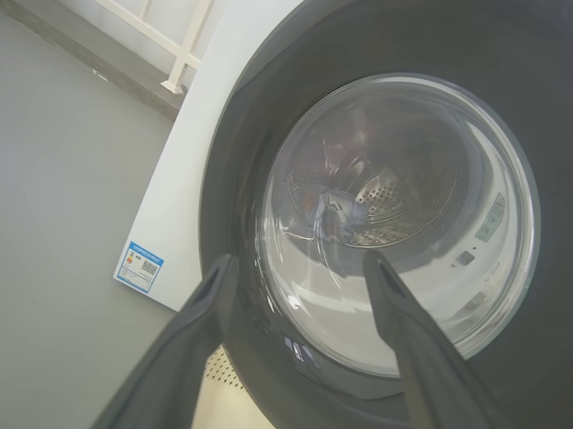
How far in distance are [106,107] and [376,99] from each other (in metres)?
1.055

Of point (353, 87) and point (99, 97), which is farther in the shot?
point (99, 97)

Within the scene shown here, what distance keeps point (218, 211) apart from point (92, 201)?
1.601 feet

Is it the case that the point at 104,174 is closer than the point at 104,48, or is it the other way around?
the point at 104,174

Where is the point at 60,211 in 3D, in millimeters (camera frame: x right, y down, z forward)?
(-504, -7, 674)

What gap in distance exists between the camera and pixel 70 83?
1065mm

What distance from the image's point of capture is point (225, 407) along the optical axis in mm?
541

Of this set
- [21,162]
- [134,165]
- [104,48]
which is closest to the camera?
[21,162]

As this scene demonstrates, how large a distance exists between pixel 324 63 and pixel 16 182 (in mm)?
729

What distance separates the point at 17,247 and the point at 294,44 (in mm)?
622

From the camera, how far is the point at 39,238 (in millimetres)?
600

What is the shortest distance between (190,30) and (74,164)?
711mm

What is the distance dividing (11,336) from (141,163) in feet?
2.020

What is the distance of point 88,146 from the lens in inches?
34.79

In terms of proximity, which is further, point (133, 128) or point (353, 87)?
point (133, 128)

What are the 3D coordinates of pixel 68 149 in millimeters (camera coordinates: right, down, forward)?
(-595, -179, 831)

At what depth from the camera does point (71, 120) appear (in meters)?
0.927

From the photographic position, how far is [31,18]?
3.675 feet

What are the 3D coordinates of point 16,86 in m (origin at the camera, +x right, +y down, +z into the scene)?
(-0.811, -0.387, 0.906)

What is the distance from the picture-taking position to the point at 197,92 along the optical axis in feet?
1.324

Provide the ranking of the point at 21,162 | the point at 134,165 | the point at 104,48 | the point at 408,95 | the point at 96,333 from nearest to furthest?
the point at 408,95 < the point at 96,333 < the point at 21,162 < the point at 134,165 < the point at 104,48

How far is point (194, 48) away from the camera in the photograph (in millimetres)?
1200

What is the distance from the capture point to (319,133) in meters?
0.400
